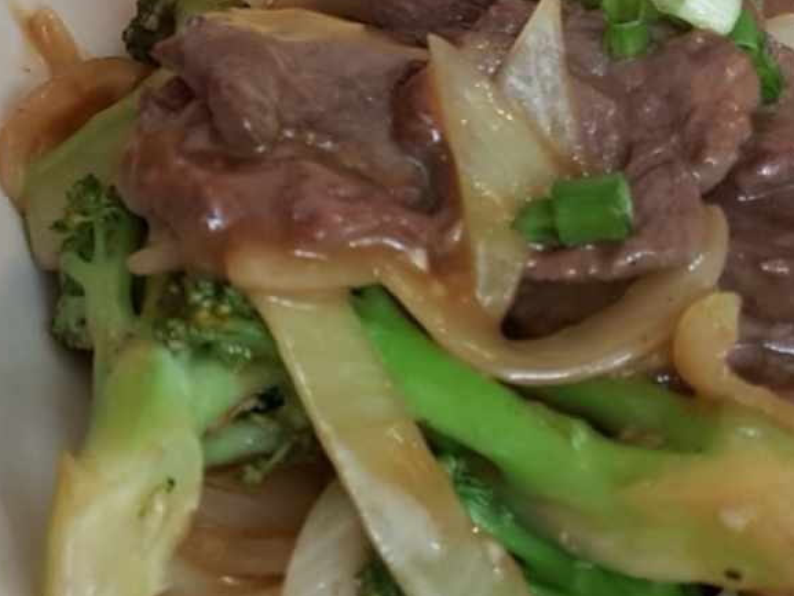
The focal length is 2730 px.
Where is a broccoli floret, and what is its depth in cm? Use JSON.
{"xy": [142, 416], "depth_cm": 34.0}
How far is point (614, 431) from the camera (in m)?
0.350
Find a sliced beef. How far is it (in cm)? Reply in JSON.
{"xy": [251, 193], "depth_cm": 34.4}
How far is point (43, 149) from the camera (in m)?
0.388
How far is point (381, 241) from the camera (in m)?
0.342
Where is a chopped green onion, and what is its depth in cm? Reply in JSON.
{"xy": [581, 212], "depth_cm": 34.7}
